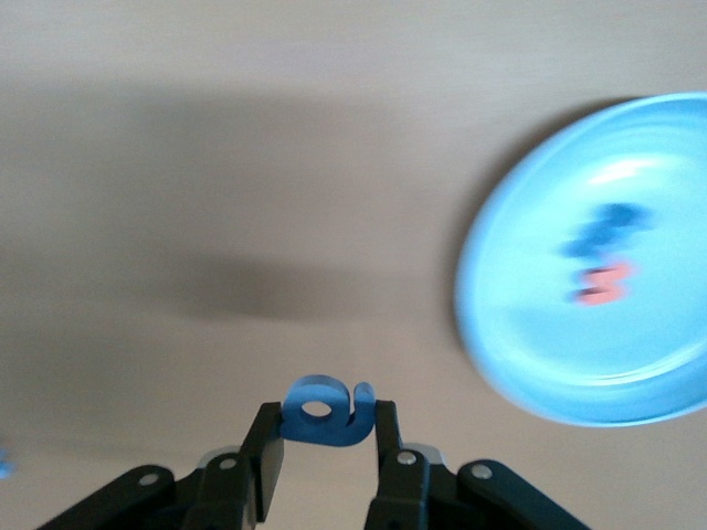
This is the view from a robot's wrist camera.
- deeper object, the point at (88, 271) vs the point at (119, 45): the point at (88, 271)
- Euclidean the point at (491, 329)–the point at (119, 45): 258 mm
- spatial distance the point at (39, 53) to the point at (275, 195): 140 mm
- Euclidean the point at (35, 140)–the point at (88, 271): 80 mm
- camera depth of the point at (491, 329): 260 mm
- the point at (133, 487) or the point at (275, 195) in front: the point at (133, 487)
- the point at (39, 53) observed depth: 221 mm
